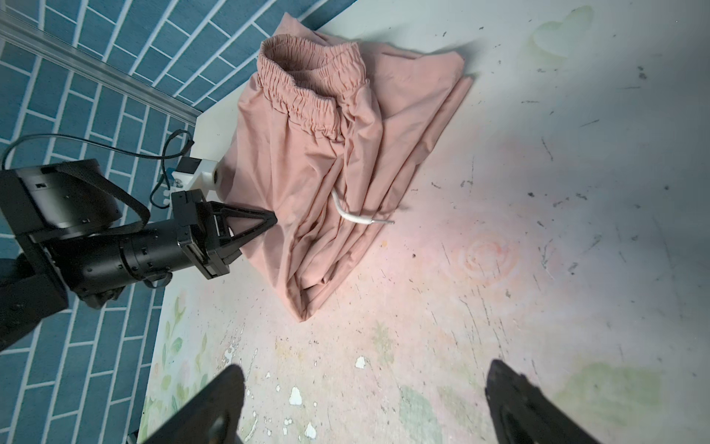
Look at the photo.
- how wide would u say the elastic waistband is
Use a full sentence.
- A gripper closing on the elastic waistband needs an opening of about 10.5 centimetres.
- How far off is the salmon-pink shorts from whoever took this picture? Use a full sentence.
- The camera is separated from the salmon-pink shorts by 25.4 centimetres.
